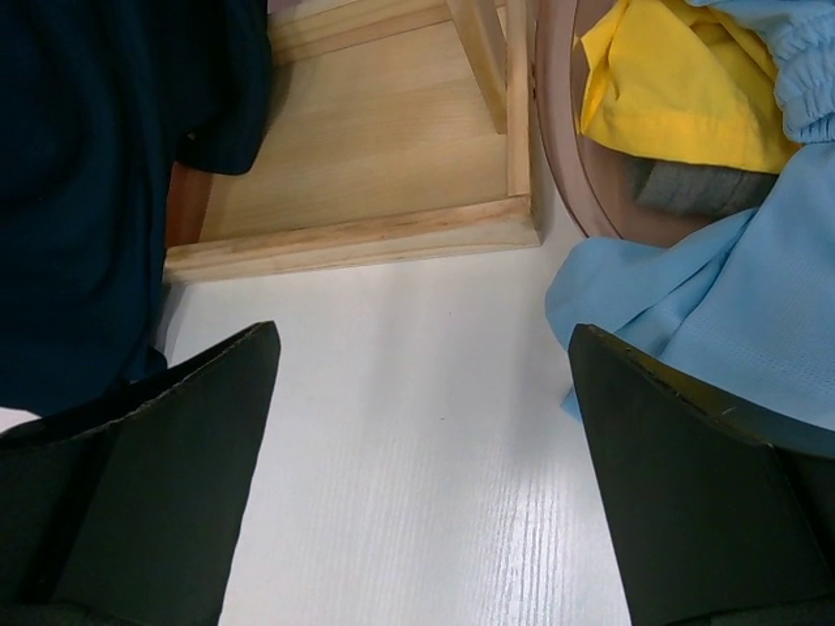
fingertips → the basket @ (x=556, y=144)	0.17 metres.
